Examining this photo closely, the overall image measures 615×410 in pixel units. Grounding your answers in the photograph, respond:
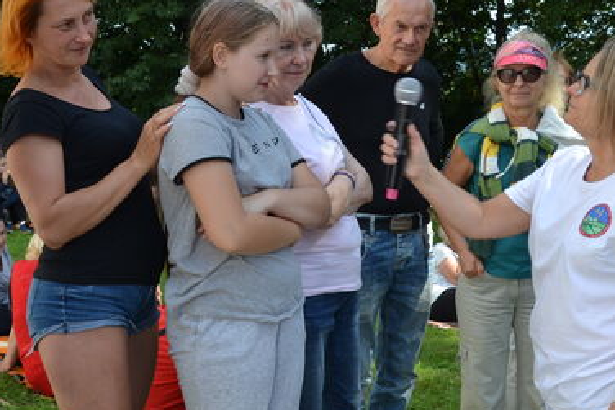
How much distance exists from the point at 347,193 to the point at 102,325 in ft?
3.08

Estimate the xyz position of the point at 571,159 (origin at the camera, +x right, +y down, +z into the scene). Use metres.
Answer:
(0.76, -0.13, 2.68)

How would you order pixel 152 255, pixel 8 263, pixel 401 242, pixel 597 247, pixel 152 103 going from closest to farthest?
pixel 597 247, pixel 152 255, pixel 401 242, pixel 8 263, pixel 152 103

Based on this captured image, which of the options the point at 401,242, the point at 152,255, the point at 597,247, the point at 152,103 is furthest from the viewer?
the point at 152,103

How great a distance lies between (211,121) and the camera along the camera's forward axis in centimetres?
267

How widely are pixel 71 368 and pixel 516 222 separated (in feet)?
4.60

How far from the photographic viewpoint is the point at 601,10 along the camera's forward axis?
17.4 m

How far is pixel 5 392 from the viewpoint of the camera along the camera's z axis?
575cm

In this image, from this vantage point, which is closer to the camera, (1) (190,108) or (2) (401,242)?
(1) (190,108)

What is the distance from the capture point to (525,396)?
408 centimetres

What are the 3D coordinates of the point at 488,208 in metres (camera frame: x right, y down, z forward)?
(0.57, 0.01, 2.91)

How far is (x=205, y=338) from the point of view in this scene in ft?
8.97

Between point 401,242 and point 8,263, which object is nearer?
point 401,242

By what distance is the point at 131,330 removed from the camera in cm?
283

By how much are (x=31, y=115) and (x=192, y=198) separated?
51 centimetres

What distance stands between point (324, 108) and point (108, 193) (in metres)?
1.54

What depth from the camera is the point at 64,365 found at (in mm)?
2704

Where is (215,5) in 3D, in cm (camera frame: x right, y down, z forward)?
(-28, -61, 282)

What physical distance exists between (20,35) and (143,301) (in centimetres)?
87

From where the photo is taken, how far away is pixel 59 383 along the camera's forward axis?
8.92ft

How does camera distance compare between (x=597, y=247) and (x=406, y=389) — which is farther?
(x=406, y=389)

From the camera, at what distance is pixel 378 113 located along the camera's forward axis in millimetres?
3950

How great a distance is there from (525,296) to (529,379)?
0.40m
